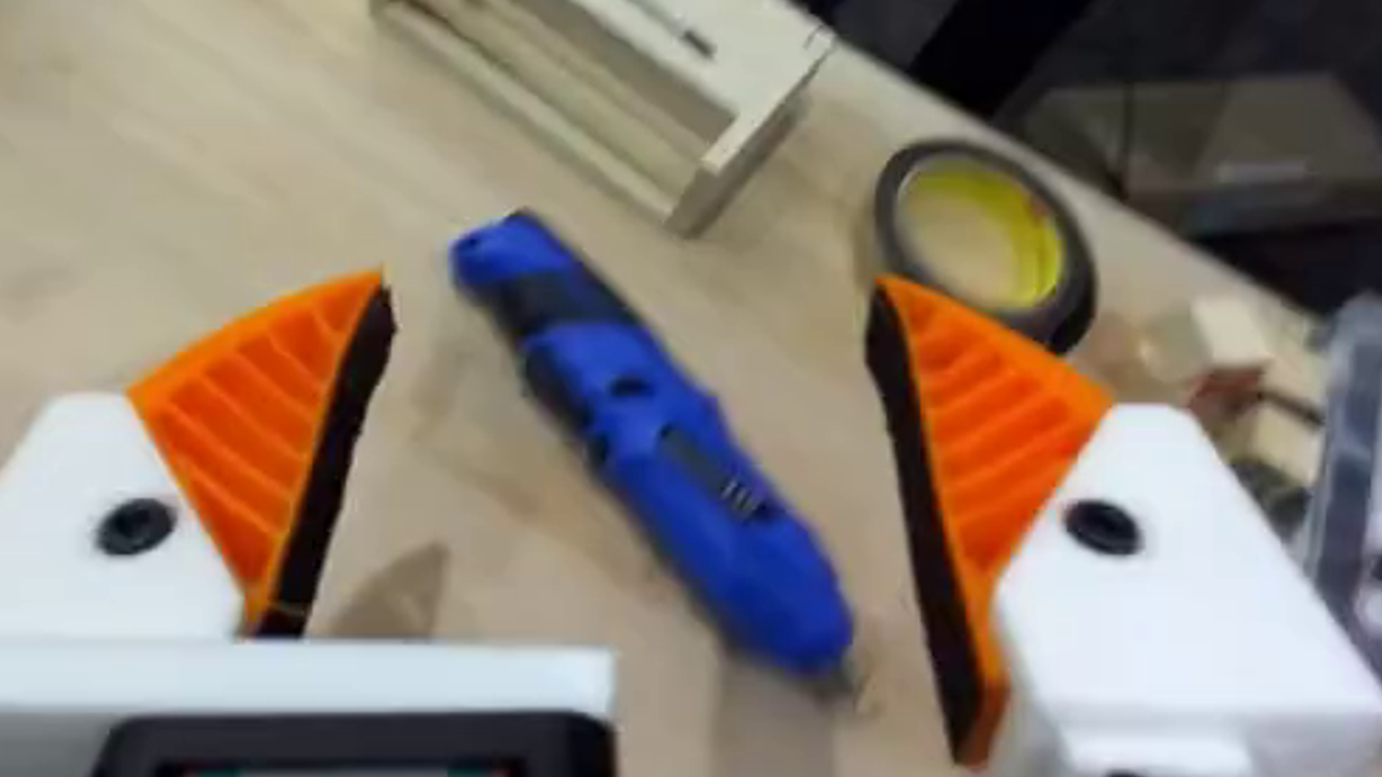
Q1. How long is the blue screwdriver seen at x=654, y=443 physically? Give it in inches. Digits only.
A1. 8.5

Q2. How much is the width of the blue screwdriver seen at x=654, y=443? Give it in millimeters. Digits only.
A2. 50

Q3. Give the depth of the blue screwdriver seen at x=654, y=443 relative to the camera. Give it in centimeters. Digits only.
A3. 36.5

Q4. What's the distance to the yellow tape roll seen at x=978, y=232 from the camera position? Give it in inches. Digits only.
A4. 19.7

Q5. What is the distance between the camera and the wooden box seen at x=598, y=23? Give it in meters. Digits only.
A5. 0.445

